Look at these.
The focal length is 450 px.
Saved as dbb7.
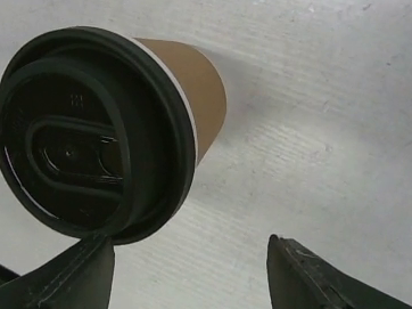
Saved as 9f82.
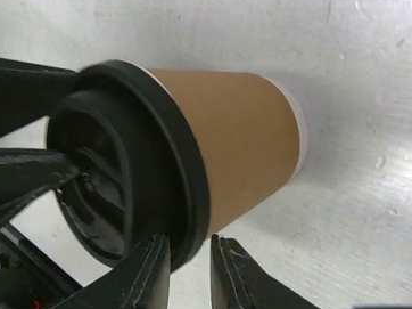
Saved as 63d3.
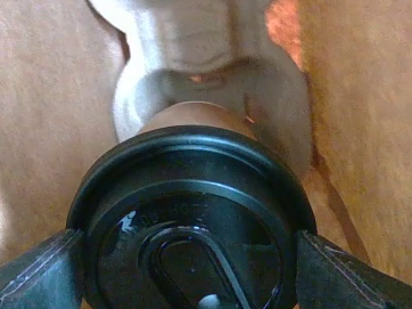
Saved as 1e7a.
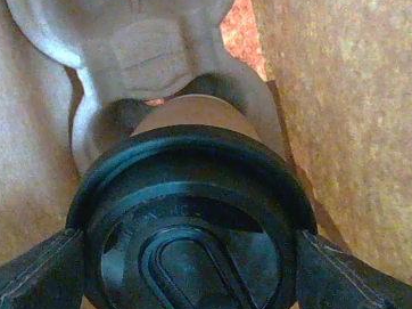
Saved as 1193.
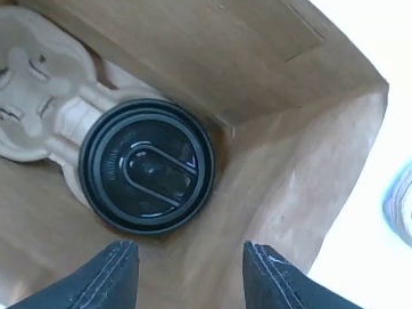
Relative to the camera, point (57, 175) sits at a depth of 0.36 metres.
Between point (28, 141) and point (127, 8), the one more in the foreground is point (127, 8).
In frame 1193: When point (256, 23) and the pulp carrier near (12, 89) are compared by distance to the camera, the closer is point (256, 23).
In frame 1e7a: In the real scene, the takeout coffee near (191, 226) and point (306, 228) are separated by 0.04 metres, point to point.
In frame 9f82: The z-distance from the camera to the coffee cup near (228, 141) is 0.17 metres.
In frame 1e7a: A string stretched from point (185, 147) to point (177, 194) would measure 0.02 metres.
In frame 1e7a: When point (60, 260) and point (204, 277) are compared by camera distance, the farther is point (204, 277).
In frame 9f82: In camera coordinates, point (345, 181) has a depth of 0.21 metres.
